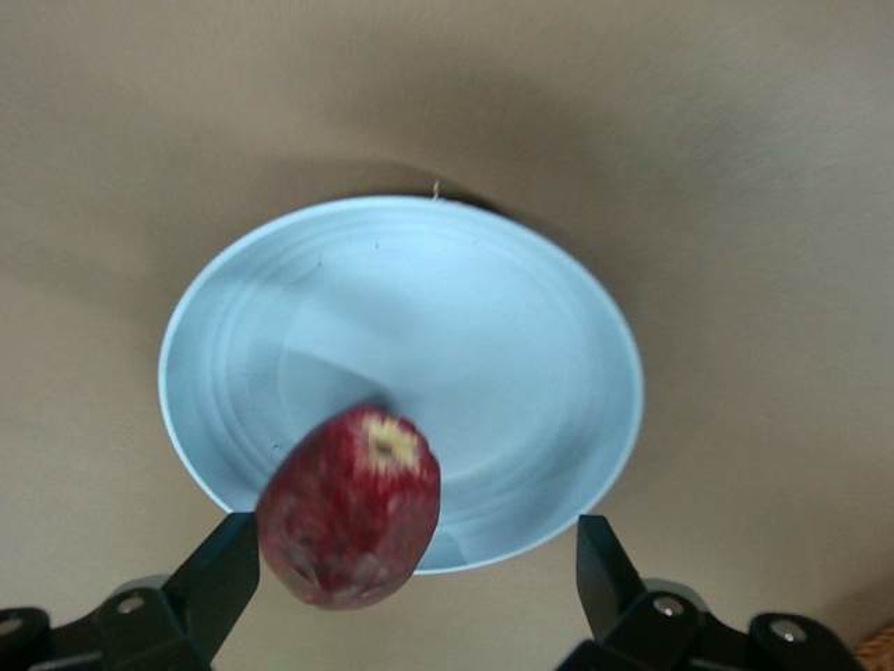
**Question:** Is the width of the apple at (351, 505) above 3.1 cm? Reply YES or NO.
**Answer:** YES

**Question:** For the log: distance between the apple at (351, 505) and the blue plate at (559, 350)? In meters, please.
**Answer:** Roughly 0.109 m

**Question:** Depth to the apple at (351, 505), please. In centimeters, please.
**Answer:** Roughly 19.3 cm

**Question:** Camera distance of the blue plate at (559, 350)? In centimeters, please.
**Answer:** Roughly 23.8 cm

